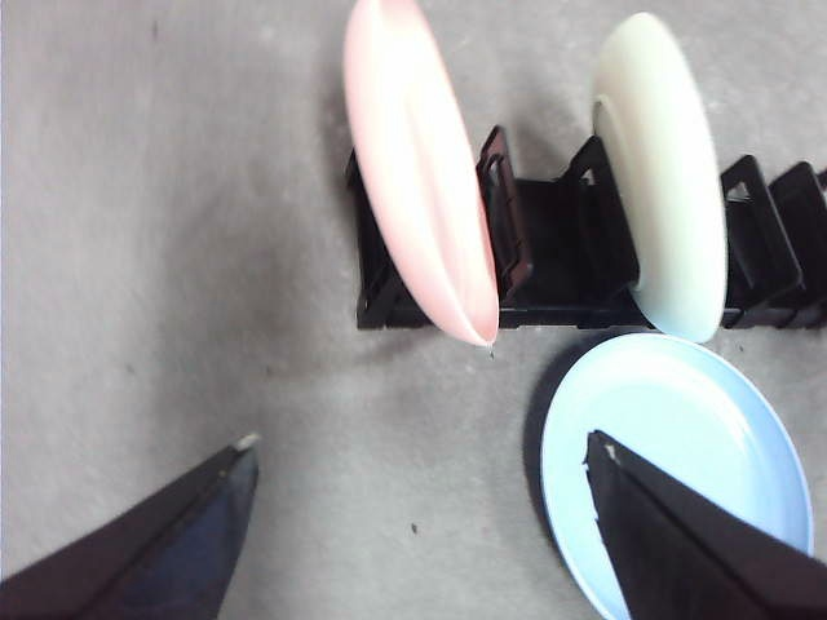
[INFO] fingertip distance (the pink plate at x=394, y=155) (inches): 6.1
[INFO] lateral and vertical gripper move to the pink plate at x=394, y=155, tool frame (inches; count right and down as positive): [-0.5, -1.8]
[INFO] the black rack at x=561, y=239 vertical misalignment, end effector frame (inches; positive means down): 1.2
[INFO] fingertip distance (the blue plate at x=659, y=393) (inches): 13.5
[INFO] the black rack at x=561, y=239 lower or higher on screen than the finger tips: higher
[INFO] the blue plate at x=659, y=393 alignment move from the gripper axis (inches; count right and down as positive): [6.6, 5.2]
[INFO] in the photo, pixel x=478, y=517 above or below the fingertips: below
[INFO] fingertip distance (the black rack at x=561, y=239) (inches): 13.3
